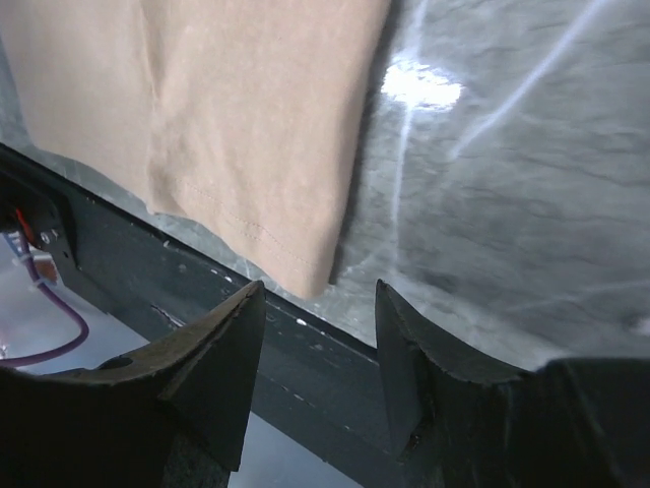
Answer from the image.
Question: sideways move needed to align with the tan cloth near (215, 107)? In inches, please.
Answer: I need to move sideways to line up with the tan cloth near (215, 107), and the move is 1.9 inches left.

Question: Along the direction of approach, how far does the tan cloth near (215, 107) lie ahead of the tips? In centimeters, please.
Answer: The approach depth from the fingertips to the tan cloth near (215, 107) is about 7.8 centimeters.

